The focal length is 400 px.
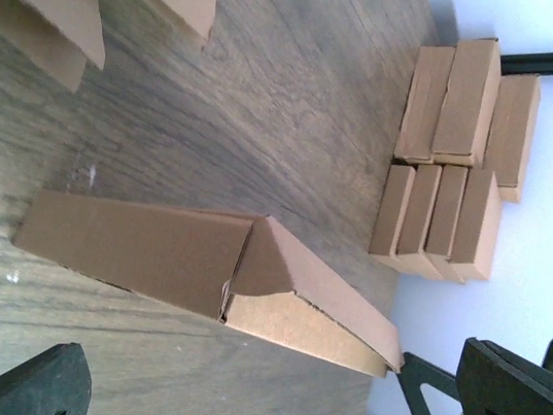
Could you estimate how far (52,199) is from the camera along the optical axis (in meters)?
0.186

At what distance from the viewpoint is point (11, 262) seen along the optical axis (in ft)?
0.618

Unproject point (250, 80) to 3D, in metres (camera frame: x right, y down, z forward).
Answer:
(-0.020, -0.098, 0.314)

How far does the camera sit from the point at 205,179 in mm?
288

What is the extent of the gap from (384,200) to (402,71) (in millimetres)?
185

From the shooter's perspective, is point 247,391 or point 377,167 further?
point 377,167

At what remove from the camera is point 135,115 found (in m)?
0.234

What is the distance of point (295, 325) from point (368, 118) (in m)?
0.397

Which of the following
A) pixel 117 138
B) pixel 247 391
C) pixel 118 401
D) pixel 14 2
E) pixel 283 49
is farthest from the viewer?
pixel 247 391

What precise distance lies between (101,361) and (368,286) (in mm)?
430

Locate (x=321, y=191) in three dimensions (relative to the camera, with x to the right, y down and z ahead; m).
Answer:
(0.048, -0.017, 0.434)

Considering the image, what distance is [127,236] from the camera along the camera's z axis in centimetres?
15.0

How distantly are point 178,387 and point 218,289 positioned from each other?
0.215 meters

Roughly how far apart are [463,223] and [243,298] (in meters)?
0.499

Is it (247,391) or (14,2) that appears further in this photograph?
(247,391)

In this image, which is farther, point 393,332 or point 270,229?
point 393,332

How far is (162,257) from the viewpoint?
13.6 cm

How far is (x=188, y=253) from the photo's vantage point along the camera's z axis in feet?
0.428

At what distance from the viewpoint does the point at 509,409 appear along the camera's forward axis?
75 mm

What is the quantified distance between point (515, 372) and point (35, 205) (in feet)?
0.653

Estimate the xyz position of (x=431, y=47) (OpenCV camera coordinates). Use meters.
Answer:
(0.235, -0.242, 0.616)

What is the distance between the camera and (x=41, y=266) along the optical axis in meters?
0.200

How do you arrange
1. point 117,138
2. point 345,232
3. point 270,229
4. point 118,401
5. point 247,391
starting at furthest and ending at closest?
point 345,232 > point 247,391 > point 118,401 > point 117,138 > point 270,229
